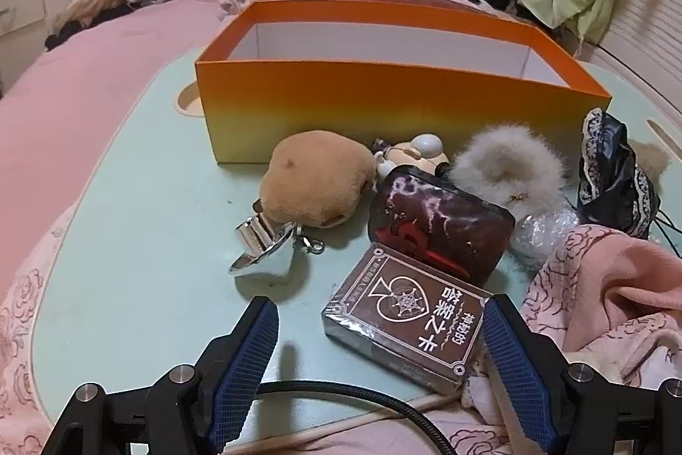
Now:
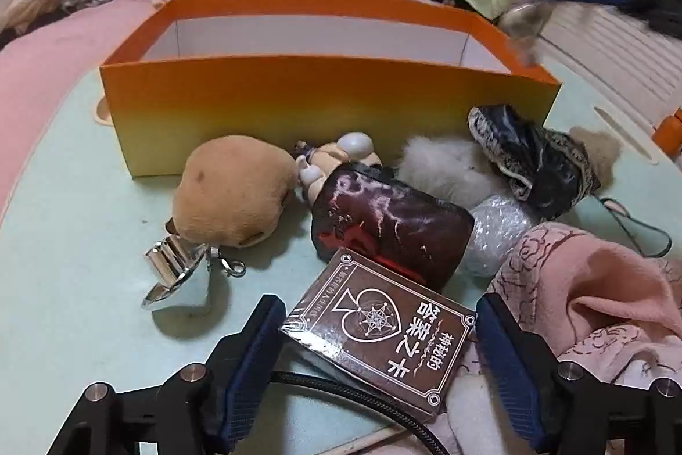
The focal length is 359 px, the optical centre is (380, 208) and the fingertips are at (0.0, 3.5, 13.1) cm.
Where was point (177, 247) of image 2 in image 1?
[266, 224]
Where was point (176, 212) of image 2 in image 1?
[264, 194]
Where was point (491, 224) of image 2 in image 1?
[546, 223]
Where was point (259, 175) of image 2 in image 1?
[343, 165]
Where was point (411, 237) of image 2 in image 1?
[458, 233]
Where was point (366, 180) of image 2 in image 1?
[419, 182]
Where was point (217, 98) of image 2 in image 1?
[304, 97]
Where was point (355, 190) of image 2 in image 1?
[409, 191]
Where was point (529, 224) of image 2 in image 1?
[578, 223]
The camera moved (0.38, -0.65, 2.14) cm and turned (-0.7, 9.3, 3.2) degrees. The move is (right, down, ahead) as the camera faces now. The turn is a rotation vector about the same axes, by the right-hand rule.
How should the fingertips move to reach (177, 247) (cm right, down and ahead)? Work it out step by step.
Same point in image 1: (266, 224)
Lens distortion: too large to triangulate
Depth by eye ≈ 12.0 cm
Right of the camera ≈ -7.7 cm
Down from the camera ≈ 1.5 cm
From the fingertips = (right, down, depth) - fingertips = (-7.7, 1.5, 12.0) - (0.0, 3.5, 13.1) = (-7.7, -2.0, -1.1) cm
If I closed now, would that point be between the fingertips? no
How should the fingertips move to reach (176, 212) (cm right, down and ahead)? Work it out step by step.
Same point in image 1: (264, 194)
Lens distortion: too large to triangulate
Depth by eye ≈ 13.1 cm
Right of the camera ≈ -8.4 cm
Down from the camera ≈ 0.2 cm
From the fingertips = (right, down, depth) - fingertips = (-8.4, 0.2, 13.1) - (0.0, 3.5, 13.1) = (-8.4, -3.3, 0.0) cm
If I closed now, would that point be between the fingertips? no
